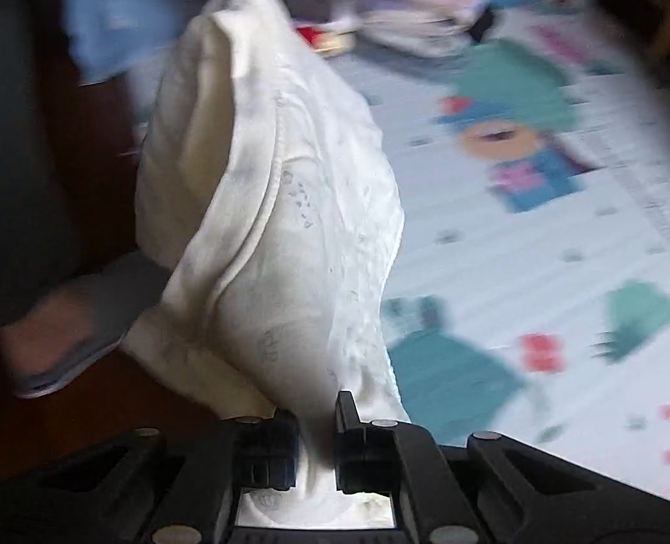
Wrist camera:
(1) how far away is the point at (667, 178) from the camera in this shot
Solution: About 781mm.
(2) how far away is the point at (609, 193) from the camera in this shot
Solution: About 730mm.
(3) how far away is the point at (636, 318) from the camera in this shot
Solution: About 597mm.
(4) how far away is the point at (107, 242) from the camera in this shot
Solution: About 607mm.
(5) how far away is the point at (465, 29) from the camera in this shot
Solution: About 713mm.
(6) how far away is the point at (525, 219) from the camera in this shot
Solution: About 672mm.
